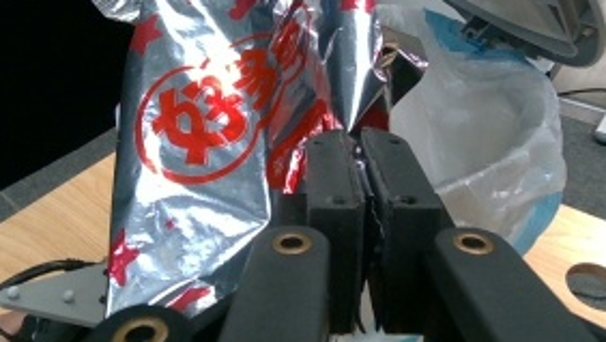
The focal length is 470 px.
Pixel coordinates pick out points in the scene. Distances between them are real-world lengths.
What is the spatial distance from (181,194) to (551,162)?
0.160m

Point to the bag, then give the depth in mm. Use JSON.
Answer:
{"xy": [215, 123], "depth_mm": 136}

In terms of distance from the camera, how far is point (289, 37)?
0.483 feet

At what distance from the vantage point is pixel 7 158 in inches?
53.37

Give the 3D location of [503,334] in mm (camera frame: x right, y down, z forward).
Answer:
(23, 19, 55)

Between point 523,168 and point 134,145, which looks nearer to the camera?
point 134,145

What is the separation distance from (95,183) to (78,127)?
3.346 ft

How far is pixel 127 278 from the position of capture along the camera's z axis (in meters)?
0.113

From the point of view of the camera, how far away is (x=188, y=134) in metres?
0.133

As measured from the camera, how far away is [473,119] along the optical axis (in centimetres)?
26.5

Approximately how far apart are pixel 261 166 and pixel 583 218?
448 millimetres

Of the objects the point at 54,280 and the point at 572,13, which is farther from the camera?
the point at 54,280

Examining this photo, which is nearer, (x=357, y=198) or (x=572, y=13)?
(x=357, y=198)

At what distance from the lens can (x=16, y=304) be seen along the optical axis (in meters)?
0.234

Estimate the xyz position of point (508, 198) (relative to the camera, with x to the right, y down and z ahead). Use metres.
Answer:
(0.086, 0.012, 0.194)

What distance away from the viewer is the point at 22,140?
1.361m

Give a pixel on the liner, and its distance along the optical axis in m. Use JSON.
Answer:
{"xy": [486, 136], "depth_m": 0.261}

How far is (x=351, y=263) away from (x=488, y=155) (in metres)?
0.205

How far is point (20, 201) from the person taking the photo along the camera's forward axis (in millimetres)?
1436
